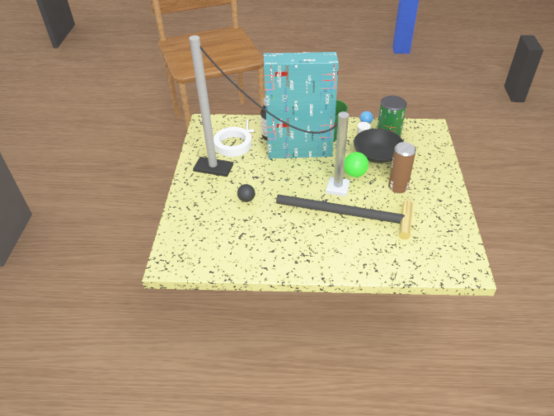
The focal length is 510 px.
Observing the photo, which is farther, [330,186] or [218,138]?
[218,138]

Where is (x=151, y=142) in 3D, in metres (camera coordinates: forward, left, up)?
(2.767, 0.665, 0.349)

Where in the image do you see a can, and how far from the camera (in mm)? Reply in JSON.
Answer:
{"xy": [392, 114], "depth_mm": 1419}

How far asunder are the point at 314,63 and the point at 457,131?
70.74 inches

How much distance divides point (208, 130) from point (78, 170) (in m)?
1.540

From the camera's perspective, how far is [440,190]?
133.0 cm

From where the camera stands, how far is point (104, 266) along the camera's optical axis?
2.177 meters

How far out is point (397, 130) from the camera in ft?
4.790

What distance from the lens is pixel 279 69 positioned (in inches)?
48.89

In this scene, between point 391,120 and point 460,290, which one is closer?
point 460,290

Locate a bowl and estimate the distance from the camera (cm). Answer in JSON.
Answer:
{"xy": [377, 144], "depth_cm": 146.4}

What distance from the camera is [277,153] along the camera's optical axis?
1.423 m

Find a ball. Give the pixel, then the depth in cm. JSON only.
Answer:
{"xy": [246, 192], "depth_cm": 128.3}

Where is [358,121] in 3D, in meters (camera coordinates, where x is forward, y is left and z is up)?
(1.554, -0.249, 0.264)

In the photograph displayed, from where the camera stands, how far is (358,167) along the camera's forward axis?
1.328m

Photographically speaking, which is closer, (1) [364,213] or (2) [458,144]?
(1) [364,213]

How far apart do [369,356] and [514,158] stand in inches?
56.50

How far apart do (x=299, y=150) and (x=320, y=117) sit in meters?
0.121

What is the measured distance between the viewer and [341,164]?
4.168 ft

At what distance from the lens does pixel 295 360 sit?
1.841 m
